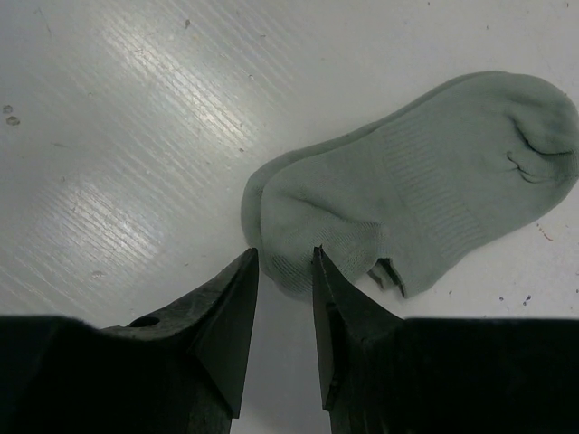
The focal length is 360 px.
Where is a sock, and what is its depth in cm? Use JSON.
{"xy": [473, 163], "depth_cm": 18.0}
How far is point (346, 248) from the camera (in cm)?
16.9
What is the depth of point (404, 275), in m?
0.17
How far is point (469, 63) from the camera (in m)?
0.19
